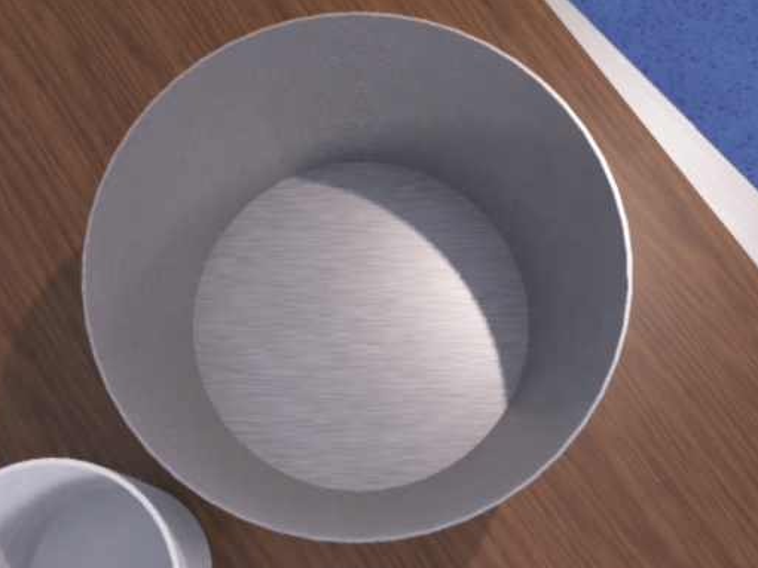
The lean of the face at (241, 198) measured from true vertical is 20 deg.
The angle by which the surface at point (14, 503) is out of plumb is 4 deg.
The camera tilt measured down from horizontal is 76 deg.
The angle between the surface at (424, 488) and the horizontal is 72 deg.
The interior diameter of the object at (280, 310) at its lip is 195 millimeters.
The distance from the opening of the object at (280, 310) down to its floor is 108 millimeters.
